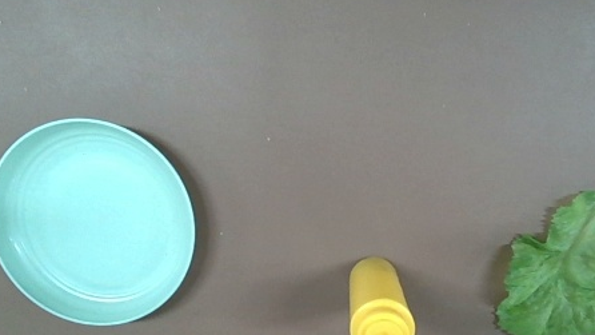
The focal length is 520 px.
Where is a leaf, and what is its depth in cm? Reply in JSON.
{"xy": [562, 284], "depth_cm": 50.0}
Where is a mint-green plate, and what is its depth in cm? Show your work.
Position in the image: (91, 211)
Endpoints: (90, 119), (90, 323)
Size in pixels = 323 - 119 = 204 px
Physical size ≈ 19.8 cm
Distance from the camera = focal length × physical size / size in pixels = 520 × 19.8 / 204 = 50.5 cm
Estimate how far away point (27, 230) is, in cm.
50.2
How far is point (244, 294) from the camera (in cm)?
52.0
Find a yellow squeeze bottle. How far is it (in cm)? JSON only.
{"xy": [382, 319], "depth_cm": 36.6}
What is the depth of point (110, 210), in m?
0.499
